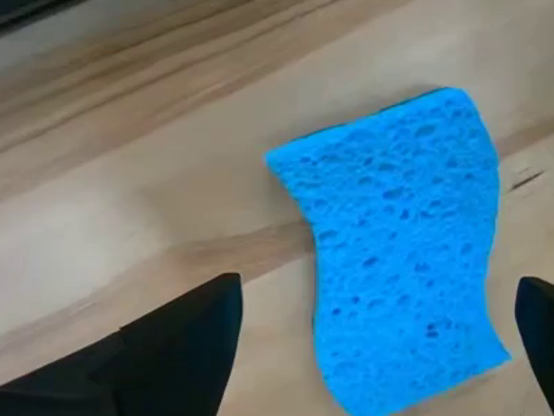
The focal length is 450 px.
The z-distance from the camera to the spot at pixel (97, 4) is 0.128 metres.
From the look of it, the loose wavy blue sponge located at (402, 245) is 0.138 metres from the camera.
The scene depth at the bare wooden table located at (51, 268) is 0.149 metres.
The camera's distance to the spot at pixel (245, 341) is greater than its distance to the spot at pixel (162, 360) by 0.092 metres.
When the spot at pixel (507, 398) and the spot at pixel (315, 74) are compared by distance to the camera, the closer is the spot at pixel (315, 74).
The z-distance from the camera to the spot at pixel (248, 257) is 0.153 metres.
The estimated depth of the spot at pixel (94, 292) from the camera is 0.152 metres.
